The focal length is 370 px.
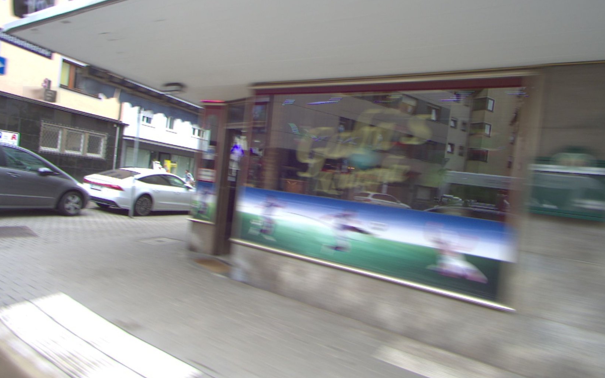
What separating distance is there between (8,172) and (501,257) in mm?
8981

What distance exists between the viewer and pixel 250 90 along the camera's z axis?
4.69m

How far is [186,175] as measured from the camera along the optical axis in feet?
85.0

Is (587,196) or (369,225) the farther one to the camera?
(369,225)

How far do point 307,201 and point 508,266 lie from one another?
2.04 metres

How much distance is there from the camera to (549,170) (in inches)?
120

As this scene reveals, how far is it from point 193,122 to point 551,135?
7212 millimetres

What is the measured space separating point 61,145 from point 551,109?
21782 millimetres

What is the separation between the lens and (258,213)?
15.0 feet

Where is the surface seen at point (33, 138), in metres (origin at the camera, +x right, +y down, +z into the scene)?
(-13.29, -2.41, 17.44)

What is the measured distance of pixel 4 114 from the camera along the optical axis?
16.1 m

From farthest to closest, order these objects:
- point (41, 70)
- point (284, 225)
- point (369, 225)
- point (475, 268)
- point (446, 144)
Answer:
point (41, 70) > point (446, 144) > point (284, 225) > point (369, 225) > point (475, 268)

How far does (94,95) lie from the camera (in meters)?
6.13

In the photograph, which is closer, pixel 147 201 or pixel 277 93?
pixel 277 93

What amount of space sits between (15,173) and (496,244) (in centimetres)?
896

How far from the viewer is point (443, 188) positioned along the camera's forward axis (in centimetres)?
370

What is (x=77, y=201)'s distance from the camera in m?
8.90

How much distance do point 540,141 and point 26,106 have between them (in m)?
20.9

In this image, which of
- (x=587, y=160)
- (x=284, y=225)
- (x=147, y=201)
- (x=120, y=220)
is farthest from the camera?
(x=147, y=201)

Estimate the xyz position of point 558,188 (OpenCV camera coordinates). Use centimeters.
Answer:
(206, -1, 305)

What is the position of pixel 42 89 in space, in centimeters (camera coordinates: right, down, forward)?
(-1232, -455, 1673)

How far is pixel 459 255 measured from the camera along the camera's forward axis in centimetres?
339
